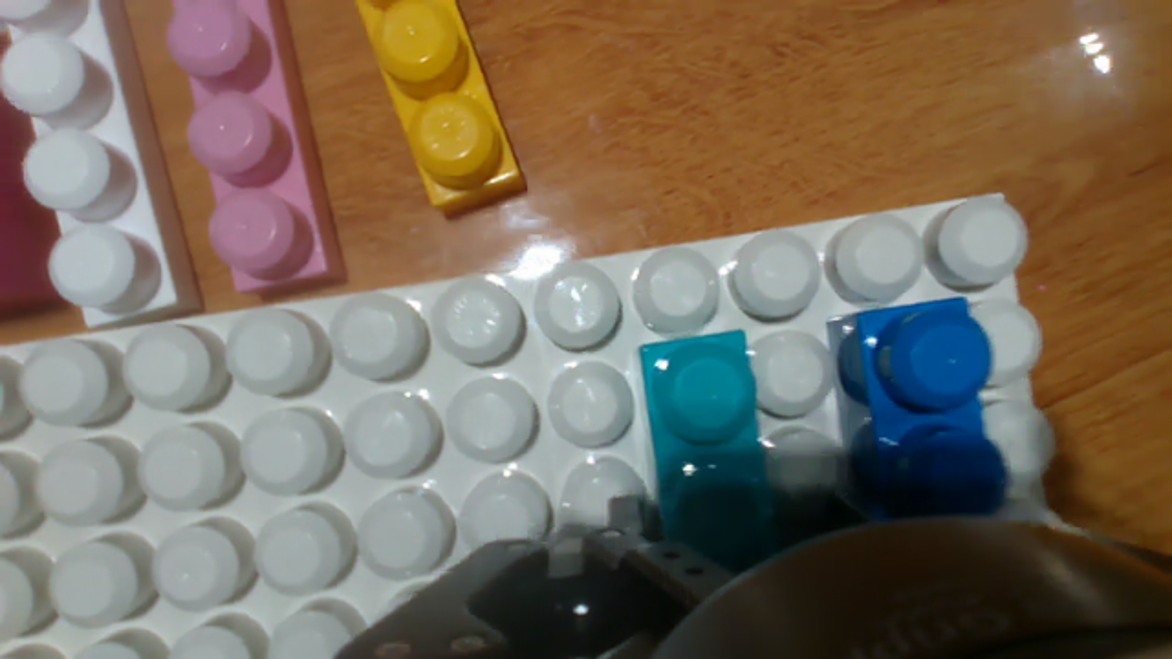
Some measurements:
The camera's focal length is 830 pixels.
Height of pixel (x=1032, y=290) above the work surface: 0.0 centimeters
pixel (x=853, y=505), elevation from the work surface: 3.9 centimeters
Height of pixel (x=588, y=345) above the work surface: 3.2 centimeters
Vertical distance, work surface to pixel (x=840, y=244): 3.5 centimeters
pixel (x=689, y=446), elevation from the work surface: 5.4 centimeters
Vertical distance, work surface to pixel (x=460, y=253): 0.0 centimeters
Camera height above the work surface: 29.4 centimeters
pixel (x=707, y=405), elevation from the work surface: 6.3 centimeters
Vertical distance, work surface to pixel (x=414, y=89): 2.8 centimeters
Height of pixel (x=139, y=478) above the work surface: 3.4 centimeters
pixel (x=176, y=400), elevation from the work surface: 3.9 centimeters
